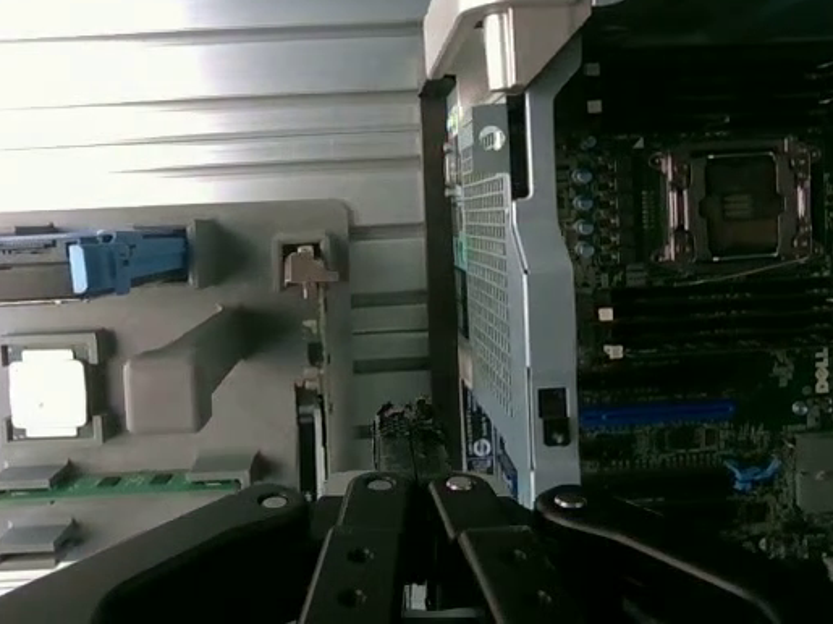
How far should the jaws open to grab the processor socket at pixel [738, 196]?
Close to 8.4 cm.
